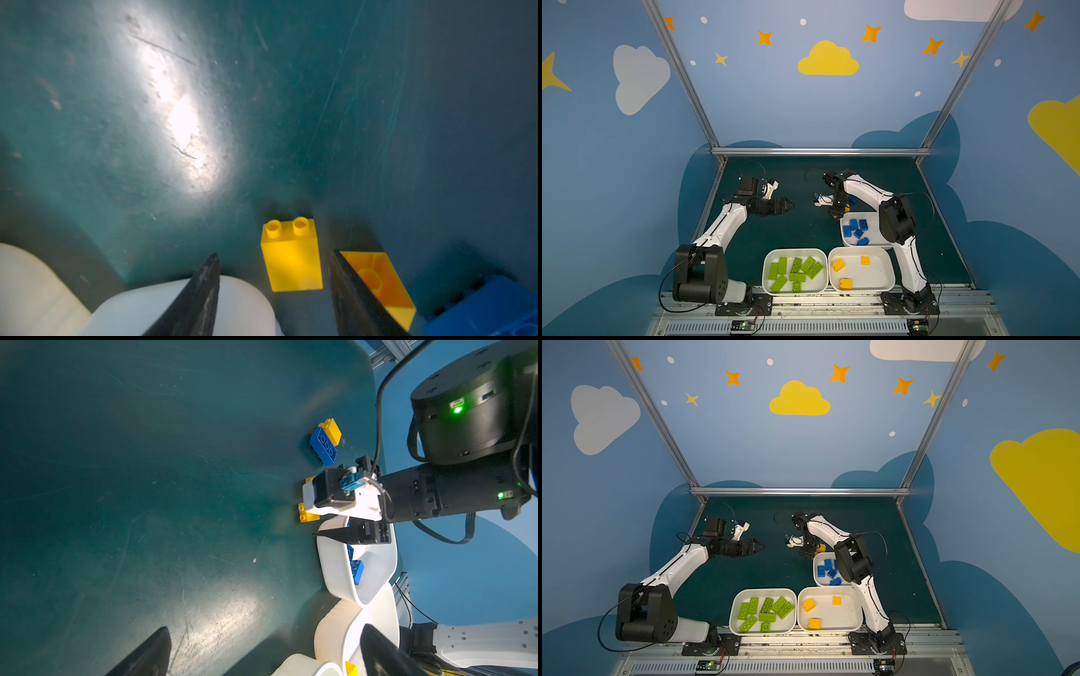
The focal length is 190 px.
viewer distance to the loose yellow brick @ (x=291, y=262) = 4.3 in
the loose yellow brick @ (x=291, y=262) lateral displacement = right: 0.5 in
